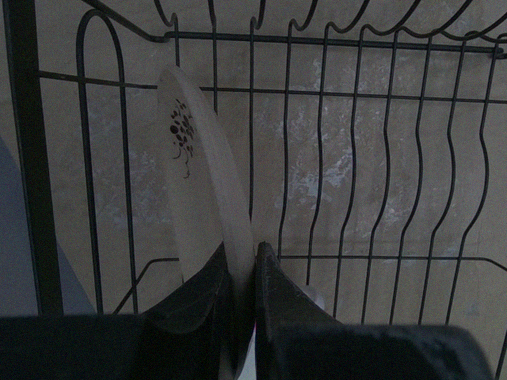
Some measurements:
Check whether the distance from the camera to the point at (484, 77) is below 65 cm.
yes
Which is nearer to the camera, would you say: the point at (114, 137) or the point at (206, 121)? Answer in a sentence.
Depth-wise, of the point at (114, 137) and the point at (206, 121), the nearer is the point at (206, 121).
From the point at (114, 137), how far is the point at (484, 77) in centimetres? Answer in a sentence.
The point at (484, 77) lies at a distance from the point at (114, 137) of about 30.8 cm.
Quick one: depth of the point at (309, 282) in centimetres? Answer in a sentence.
Looking through the camera, the point at (309, 282) is about 31.1 cm away.
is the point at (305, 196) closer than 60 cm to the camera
yes
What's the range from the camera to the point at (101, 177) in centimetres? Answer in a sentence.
In this image, the depth of the point at (101, 177) is roughly 28.4 cm.
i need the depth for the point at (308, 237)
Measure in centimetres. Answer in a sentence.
Looking through the camera, the point at (308, 237) is about 30.2 cm away.
